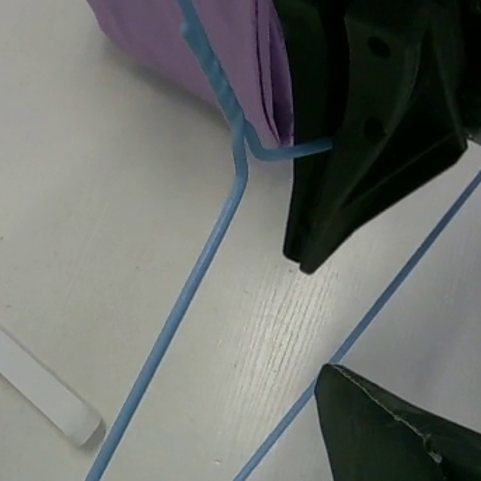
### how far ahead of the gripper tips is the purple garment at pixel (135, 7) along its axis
about 40.5cm

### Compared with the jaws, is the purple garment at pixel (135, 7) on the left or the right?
left

